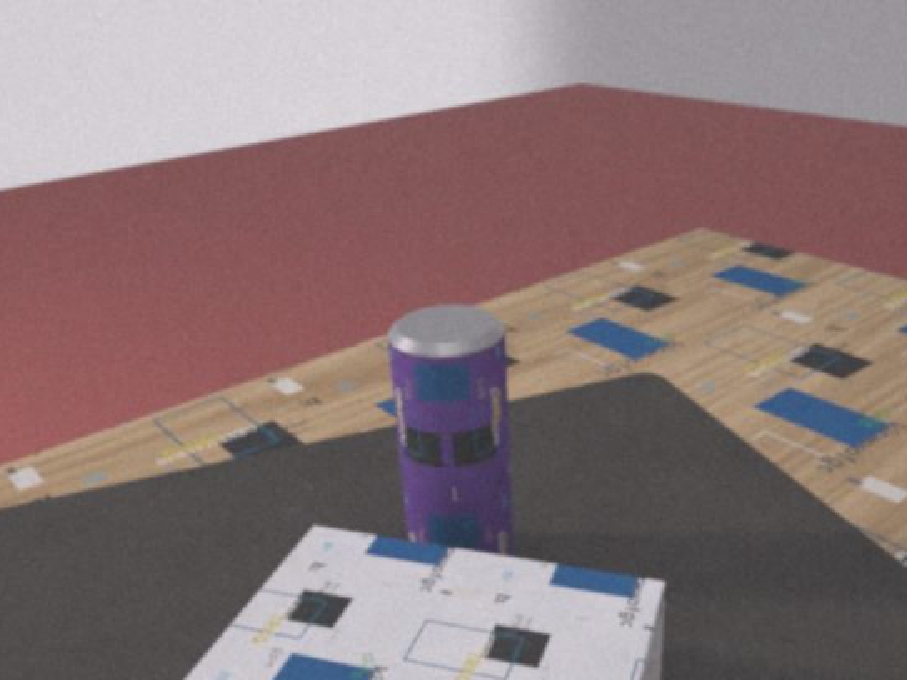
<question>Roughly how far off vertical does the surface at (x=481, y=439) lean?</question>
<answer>Approx. 0 deg</answer>
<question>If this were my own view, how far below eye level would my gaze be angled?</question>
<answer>Approx. 23 deg</answer>
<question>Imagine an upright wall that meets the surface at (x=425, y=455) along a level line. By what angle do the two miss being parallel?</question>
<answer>Approx. 0 deg</answer>
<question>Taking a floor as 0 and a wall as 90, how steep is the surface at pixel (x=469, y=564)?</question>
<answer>Approx. 0 deg</answer>
